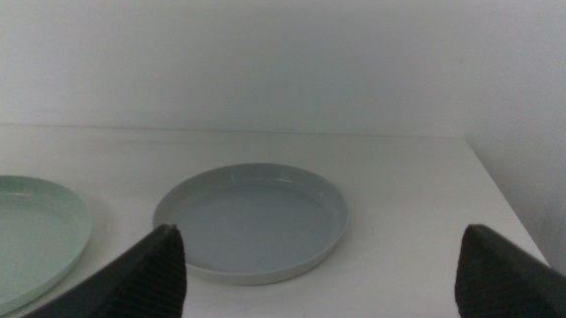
**Question:** What forward distance along the gripper's axis separates the fingertips from the mint green bowl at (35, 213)?
**Answer:** 29.3 cm

**Question:** Estimate the left/right move needed to align the gripper with the mint green bowl.
**Answer:** left by 26.9 cm

